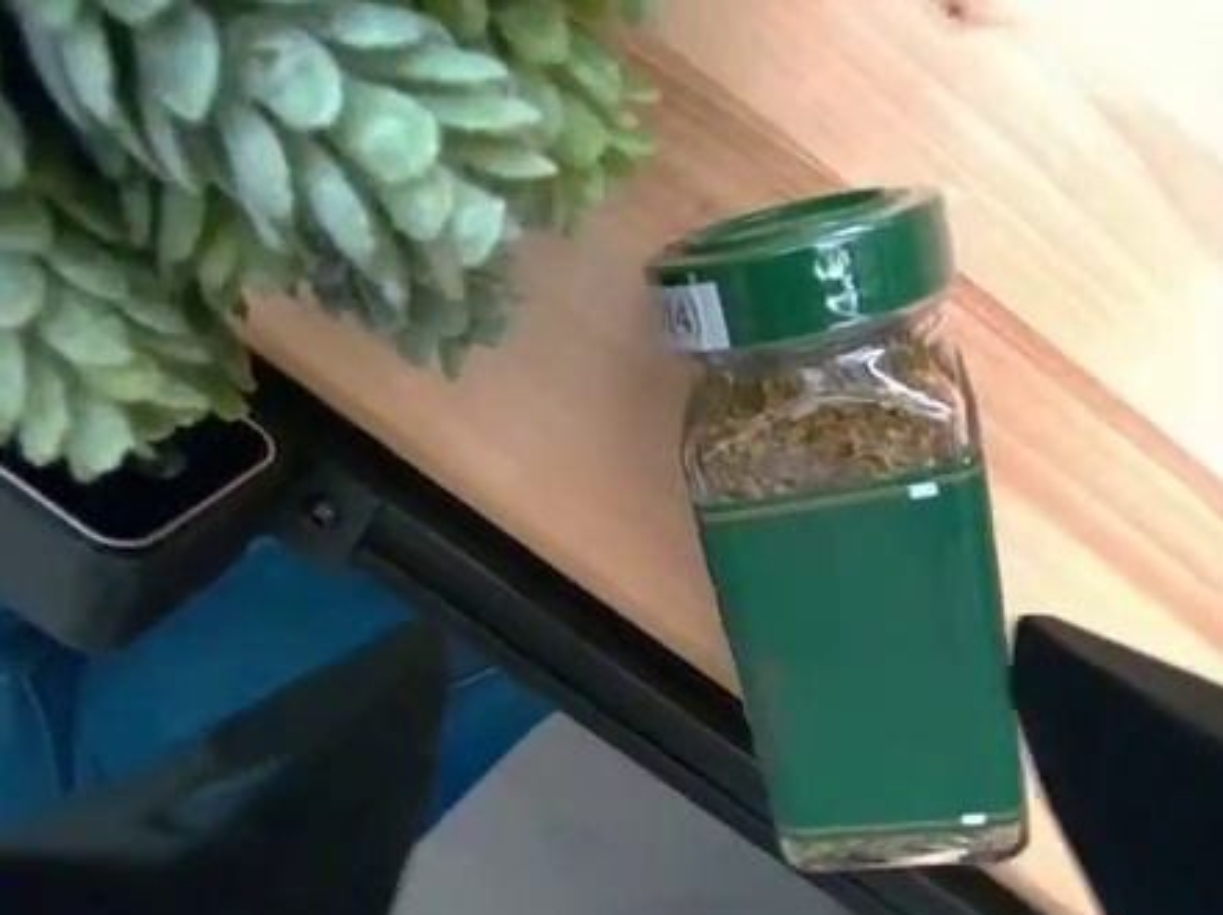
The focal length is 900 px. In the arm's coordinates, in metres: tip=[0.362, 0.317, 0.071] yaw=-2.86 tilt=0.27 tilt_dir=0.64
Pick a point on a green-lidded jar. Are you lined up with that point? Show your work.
Green-lidded jar: pixel (833, 447)
Spot straight below the gripper: (771, 561)
Error right in the picture ~ 0.007 m
Error up in the picture ~ 0.017 m
Picture right, in the arm's axes = (cos(yaw), sin(yaw)) = (cos(-2.86), sin(-2.86)) = (-0.961, -0.278)
Picture up, in the arm's axes = (-sin(yaw), cos(yaw)) = (0.278, -0.961)
Move = error right * picture right + error up * picture up = 0.007 * (-0.961, -0.278) + 0.017 * (0.278, -0.961) = (-0.002, -0.018) m
Target = tip + move = (0.362, 0.317) + (-0.002, -0.018) = (0.360, 0.299) m
Distance to move = sqrt((-0.002)**2 + (-0.018)**2) = 0.018 m
Lined up (within 0.02 m)? 0.018 < 0.02, so yes
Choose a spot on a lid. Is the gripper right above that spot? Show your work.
Lid: pixel (802, 267)
Spot straight below the gripper: (771, 561)
Error right in the picture ~ 0.002 m
Error up in the picture ~ 0.041 m
Picture right, in the arm's axes = (cos(yaw), sin(yaw)) = (cos(-2.86), sin(-2.86)) = (-0.961, -0.278)
Picture up, in the arm's axes = (-sin(yaw), cos(yaw)) = (0.278, -0.961)
Move = error right * picture right + error up * picture up = 0.002 * (-0.961, -0.278) + 0.041 * (0.278, -0.961) = (0.009, -0.040) m
Target = tip + move = (0.362, 0.317) + (0.009, -0.040) = (0.371, 0.277) m
Distance to move = sqrt(0.009**2 + (-0.040)**2) = 0.041 m
Lined up (within 0.02 m)? 0.041 >= 0.02, so no
